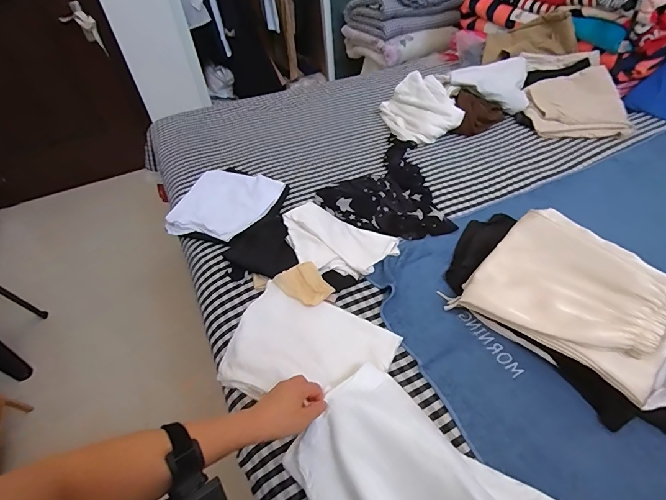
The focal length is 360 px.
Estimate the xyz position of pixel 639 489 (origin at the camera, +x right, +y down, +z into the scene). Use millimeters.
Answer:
(450, 351, 534)

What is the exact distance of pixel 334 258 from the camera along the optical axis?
0.84 metres

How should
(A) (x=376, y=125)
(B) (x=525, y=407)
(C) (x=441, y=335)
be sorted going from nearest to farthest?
(B) (x=525, y=407)
(C) (x=441, y=335)
(A) (x=376, y=125)

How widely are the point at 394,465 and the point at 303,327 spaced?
1.009ft

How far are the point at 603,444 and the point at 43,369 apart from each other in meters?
1.93

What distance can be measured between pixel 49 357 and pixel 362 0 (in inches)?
105.26

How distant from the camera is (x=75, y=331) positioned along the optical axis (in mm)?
1761

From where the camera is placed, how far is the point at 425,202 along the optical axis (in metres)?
1.00

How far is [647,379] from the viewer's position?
0.60 metres

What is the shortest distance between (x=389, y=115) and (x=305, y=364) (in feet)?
3.42

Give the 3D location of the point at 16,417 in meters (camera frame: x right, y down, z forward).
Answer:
(-1.091, 0.575, 1.286)

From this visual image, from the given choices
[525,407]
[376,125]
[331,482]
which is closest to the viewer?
[331,482]

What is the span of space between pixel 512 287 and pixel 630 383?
9.10 inches

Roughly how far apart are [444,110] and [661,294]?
2.855 feet

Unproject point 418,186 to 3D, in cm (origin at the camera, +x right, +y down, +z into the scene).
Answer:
(24.6, -18.2, 103.8)

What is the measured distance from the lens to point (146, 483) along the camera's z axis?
387 millimetres

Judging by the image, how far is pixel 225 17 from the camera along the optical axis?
2.39 m

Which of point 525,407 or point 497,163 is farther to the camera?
point 497,163

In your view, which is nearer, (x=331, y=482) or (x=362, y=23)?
(x=331, y=482)

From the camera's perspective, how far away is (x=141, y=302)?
1.96 metres

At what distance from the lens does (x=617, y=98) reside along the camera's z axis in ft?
4.32

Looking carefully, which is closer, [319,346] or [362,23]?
[319,346]

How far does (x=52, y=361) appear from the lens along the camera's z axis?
1.60 metres
